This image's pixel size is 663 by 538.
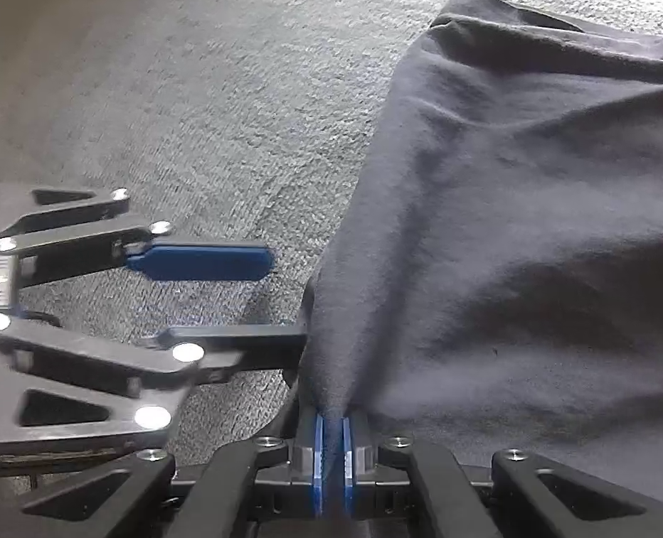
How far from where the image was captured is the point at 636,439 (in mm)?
123

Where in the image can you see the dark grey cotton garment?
(623, 244)

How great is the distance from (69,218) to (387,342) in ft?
0.364

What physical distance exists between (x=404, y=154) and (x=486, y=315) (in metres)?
0.052

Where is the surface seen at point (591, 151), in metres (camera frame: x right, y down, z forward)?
(0.079, -0.036, 0.146)

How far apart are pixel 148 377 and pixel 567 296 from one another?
4.34 inches

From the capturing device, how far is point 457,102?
0.157 metres

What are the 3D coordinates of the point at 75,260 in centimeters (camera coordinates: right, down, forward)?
(-8.1, -0.3, 15.4)

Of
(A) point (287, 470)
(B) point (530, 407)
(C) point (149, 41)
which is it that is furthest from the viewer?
(C) point (149, 41)

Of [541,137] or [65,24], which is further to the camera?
[65,24]

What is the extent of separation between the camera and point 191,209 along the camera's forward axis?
242 mm

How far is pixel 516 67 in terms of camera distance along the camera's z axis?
0.156 m

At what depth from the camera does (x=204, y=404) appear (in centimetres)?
21.3

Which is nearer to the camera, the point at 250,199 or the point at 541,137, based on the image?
the point at 541,137

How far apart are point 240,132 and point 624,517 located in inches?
9.06

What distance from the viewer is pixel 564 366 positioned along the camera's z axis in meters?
0.130

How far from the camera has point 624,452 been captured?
12.3cm

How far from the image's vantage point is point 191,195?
24.4 cm
